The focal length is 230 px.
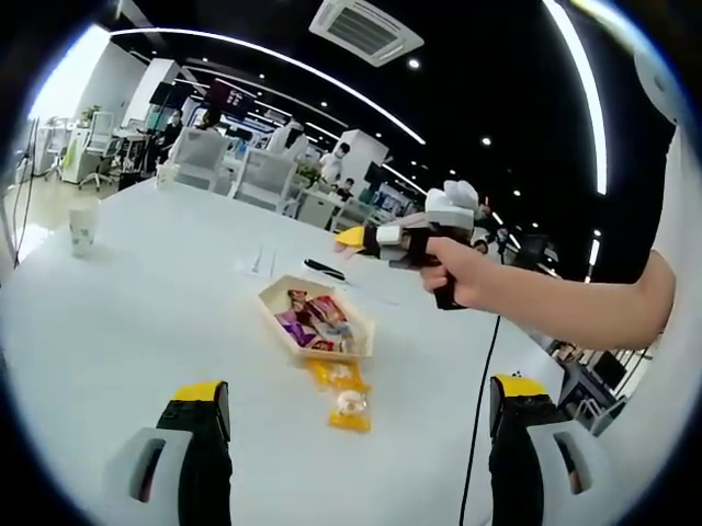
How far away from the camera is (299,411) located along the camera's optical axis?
0.224 m

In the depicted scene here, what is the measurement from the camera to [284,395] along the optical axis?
0.236 metres

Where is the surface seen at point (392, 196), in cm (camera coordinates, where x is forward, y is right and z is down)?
(542.2, 88.4, -187.6)

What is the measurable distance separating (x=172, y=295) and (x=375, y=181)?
400.1 cm

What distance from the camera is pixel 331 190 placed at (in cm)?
354.6

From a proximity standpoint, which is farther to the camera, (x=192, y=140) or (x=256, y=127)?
(x=256, y=127)

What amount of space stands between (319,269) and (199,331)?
0.388m

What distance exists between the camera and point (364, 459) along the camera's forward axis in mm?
196

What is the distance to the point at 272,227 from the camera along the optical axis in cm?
76.9

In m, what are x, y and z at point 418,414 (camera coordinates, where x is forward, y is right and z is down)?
(0.297, 0.095, 0.215)

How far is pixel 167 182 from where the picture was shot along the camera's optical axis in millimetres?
583

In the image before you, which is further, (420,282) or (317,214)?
(317,214)

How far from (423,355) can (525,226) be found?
5.907m

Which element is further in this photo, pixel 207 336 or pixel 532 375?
pixel 532 375

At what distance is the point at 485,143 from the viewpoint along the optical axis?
3092 mm

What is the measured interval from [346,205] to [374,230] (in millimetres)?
2850

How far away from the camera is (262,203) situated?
5.643 feet

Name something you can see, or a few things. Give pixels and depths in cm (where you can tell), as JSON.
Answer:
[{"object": "yellow food packet", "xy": [342, 396], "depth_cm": 26.0}, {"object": "paper cup", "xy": [83, 227]}, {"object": "pale container", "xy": [318, 320], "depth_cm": 39.0}, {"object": "white table", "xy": [143, 318]}]
